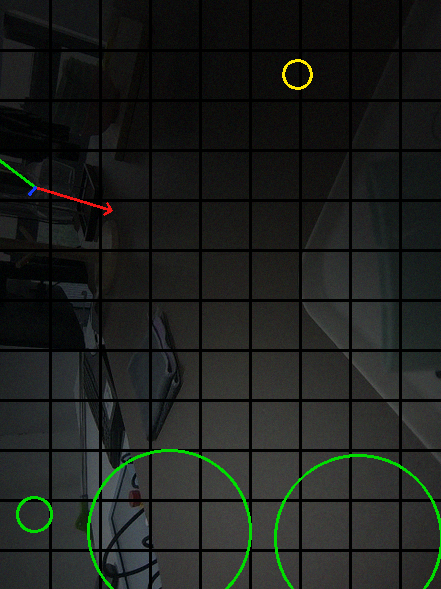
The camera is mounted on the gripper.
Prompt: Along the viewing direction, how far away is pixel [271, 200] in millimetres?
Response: 355 millimetres

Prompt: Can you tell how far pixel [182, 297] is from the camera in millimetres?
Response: 502 millimetres

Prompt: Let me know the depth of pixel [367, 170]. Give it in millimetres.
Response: 257 millimetres

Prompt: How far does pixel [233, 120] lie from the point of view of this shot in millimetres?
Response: 426 millimetres

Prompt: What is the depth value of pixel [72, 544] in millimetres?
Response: 2321 millimetres

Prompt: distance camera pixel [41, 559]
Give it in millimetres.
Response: 2207 millimetres

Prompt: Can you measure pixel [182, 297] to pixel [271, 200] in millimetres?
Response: 189 millimetres

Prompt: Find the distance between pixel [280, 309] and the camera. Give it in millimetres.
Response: 330 millimetres

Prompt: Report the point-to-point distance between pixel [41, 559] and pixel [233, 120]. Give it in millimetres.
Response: 2550 millimetres

